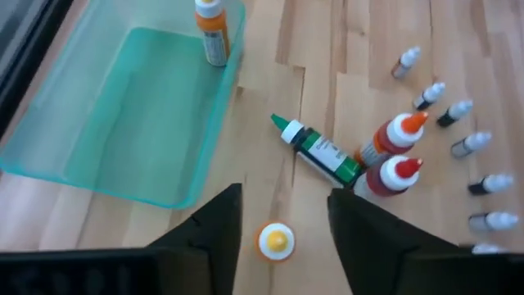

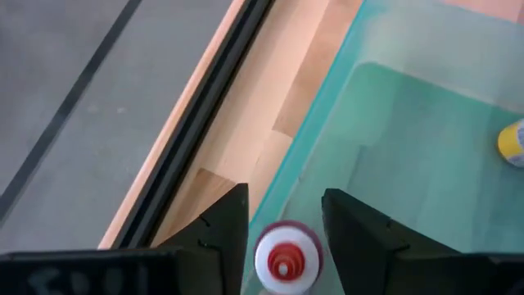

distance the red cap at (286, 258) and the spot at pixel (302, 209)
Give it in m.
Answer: ~0.10 m.
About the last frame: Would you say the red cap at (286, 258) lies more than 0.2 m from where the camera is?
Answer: Nope.
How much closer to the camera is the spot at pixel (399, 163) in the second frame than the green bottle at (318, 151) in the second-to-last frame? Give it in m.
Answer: 0.08 m.
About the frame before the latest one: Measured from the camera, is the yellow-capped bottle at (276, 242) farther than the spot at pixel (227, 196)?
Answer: Yep.
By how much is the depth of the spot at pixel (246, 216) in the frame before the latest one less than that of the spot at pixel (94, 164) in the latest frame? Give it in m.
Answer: 0.91 m.
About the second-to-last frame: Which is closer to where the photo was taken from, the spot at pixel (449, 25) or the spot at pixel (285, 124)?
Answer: The spot at pixel (285, 124).
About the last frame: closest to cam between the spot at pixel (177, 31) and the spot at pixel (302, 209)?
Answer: The spot at pixel (302, 209).
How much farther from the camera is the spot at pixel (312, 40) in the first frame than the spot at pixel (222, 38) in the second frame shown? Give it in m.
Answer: 0.14 m.
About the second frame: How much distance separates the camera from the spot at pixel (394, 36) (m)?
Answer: ~0.24 m.
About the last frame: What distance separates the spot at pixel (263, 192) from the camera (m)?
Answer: ~0.21 m.
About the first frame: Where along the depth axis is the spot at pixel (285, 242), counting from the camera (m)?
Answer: ~0.20 m.
